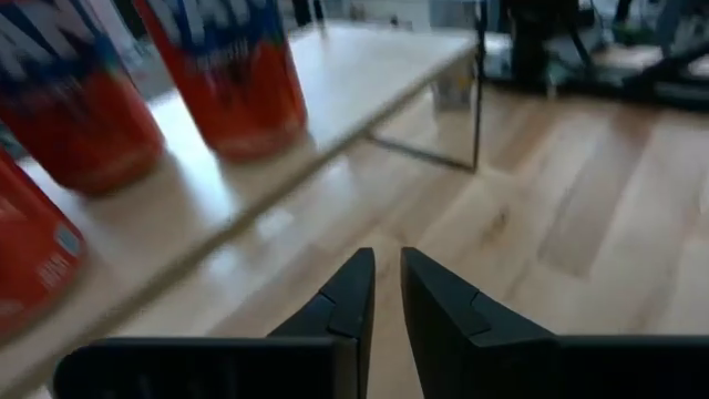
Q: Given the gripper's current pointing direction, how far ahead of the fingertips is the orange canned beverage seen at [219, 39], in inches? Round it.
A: 3 in
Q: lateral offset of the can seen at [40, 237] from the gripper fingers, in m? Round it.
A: 0.13 m left
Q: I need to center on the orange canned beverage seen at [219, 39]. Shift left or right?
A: left
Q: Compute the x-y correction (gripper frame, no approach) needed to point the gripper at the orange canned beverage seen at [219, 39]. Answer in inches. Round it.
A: 3 in left and 3 in up
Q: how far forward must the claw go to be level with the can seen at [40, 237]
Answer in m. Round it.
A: 0.03 m
